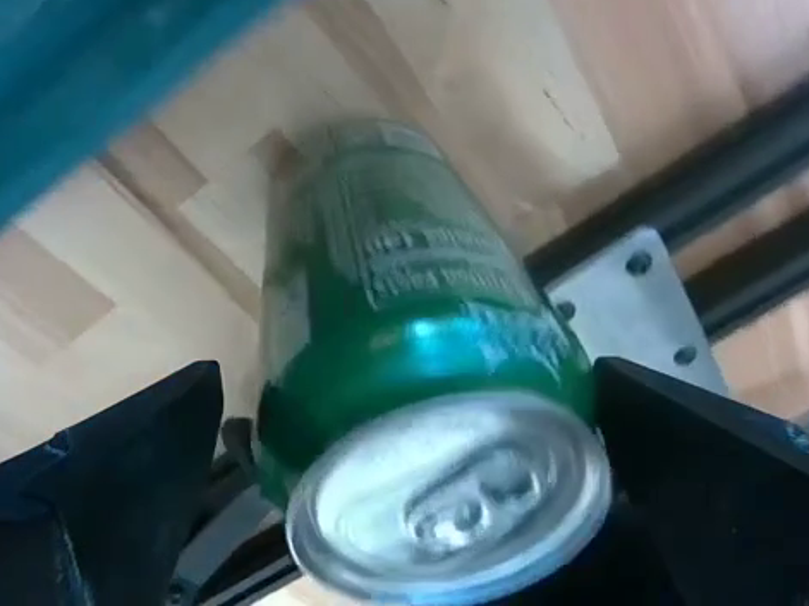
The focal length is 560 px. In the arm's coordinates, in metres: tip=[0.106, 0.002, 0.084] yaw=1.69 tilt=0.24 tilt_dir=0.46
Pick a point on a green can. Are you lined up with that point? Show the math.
Green can: at (413, 332)
Going straight down, the gripper lands at: (420, 387)
Error right in the picture ≈ -0.004 m
Error up in the picture ≈ 0.023 m
Picture right, in the arm's axes = (cos(yaw), sin(yaw)) = (cos(1.69), sin(1.69)) = (-0.119, 0.993)
Picture up, in the arm's axes = (-sin(yaw), cos(yaw)) = (-0.993, -0.119)
Move = error right · picture right + error up · picture up = -0.004 · (-0.119, 0.993) + 0.023 · (-0.993, -0.119) = (-0.022, -0.007) m
Target = tip + move = (0.106, 0.002) + (-0.022, -0.007) = (0.084, -0.005) m
Length of the move = √((-0.022)² + (-0.007)²) = 0.023 m
Lined up (within 0.02 m)? 0.023 ≥ 0.02, so no
